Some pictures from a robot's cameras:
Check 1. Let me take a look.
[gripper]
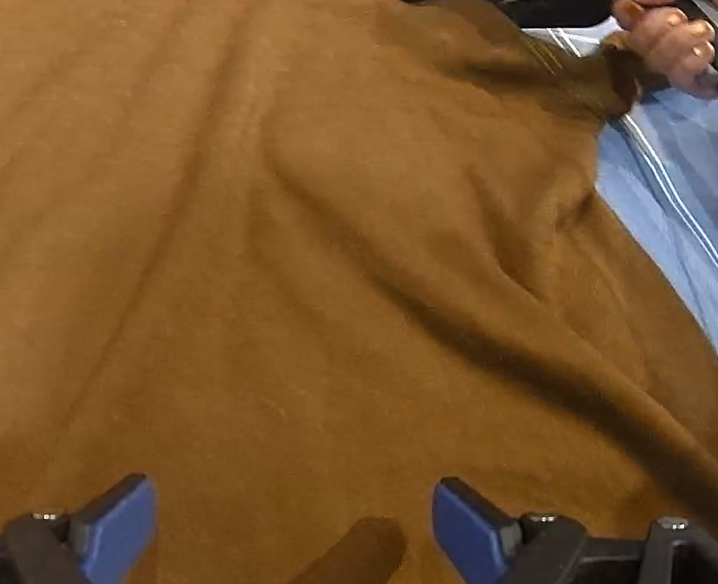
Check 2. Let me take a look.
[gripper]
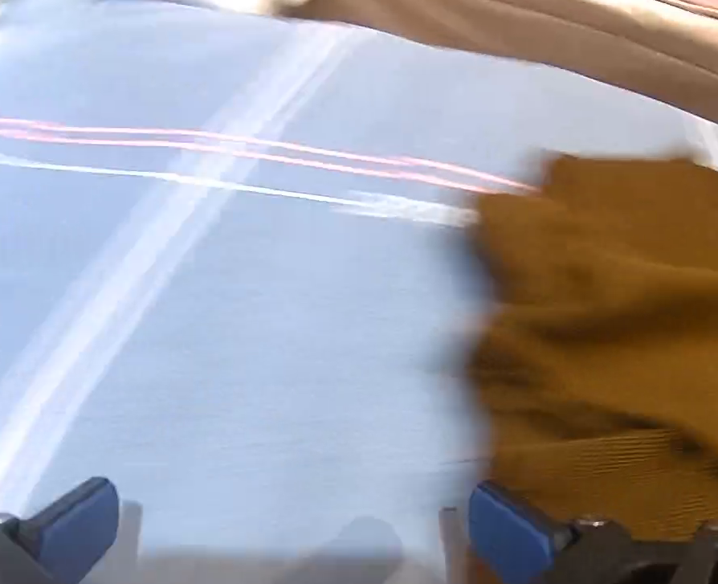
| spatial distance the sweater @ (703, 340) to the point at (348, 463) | 0.176m |
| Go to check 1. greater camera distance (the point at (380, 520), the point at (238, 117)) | The point at (238, 117) |
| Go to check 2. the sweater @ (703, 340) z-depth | 0.247m |
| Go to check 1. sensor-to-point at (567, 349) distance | 0.222m |
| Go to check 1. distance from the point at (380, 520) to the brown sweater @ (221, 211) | 0.123m |
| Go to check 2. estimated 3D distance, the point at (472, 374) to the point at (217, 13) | 0.420m |
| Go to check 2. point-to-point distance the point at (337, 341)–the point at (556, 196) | 0.157m |
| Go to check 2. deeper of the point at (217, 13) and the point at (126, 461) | The point at (217, 13) |
